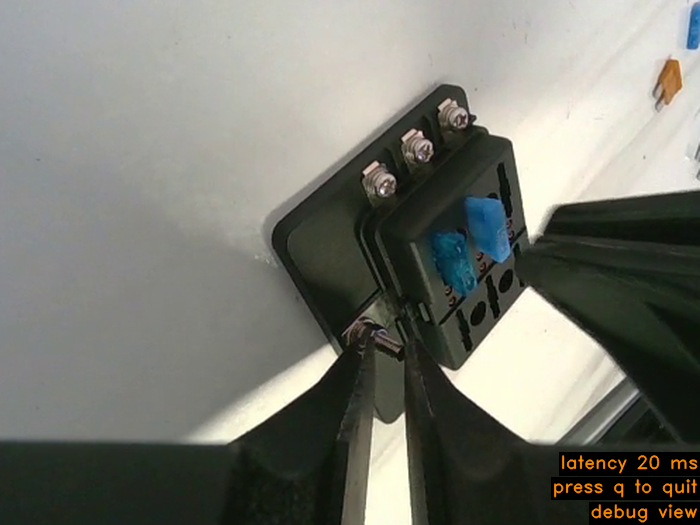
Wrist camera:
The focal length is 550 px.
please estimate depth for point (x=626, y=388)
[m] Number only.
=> 0.393
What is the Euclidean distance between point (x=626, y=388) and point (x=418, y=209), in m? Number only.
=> 0.334
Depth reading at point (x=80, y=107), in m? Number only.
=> 0.097
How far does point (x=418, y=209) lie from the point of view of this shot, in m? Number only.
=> 0.138
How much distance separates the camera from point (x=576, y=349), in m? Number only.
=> 0.287
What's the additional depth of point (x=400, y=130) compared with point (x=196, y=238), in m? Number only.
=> 0.023
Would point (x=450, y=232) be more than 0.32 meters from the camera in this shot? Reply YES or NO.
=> NO
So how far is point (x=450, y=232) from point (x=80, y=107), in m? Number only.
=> 0.085
